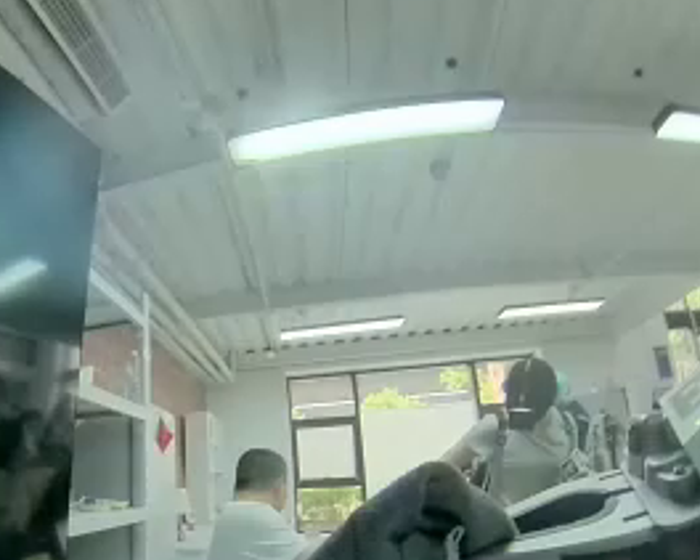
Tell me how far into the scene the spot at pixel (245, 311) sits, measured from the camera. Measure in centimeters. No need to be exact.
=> About 347 cm.
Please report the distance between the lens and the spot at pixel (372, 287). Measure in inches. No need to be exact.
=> About 146 in.
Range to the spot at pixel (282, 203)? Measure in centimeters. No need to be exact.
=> About 271 cm.
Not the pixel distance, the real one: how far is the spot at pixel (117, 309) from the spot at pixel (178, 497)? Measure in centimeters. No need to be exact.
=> About 111 cm.
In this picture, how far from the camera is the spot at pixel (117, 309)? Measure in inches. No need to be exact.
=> About 58 in.
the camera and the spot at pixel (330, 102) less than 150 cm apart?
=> No.
